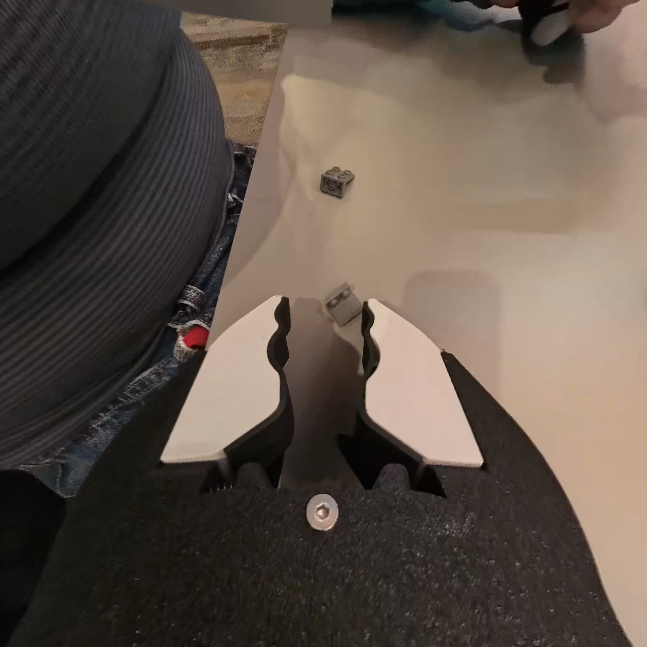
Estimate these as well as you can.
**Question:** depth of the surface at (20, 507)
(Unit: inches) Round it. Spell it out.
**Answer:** twelve inches

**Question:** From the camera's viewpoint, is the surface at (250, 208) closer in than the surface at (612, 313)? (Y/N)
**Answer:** N

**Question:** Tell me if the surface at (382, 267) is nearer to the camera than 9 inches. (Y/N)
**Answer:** Y

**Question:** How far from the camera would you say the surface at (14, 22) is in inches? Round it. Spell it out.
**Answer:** three inches

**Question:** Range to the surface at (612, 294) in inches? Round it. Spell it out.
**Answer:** five inches

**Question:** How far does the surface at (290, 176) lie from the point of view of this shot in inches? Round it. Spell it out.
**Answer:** seven inches

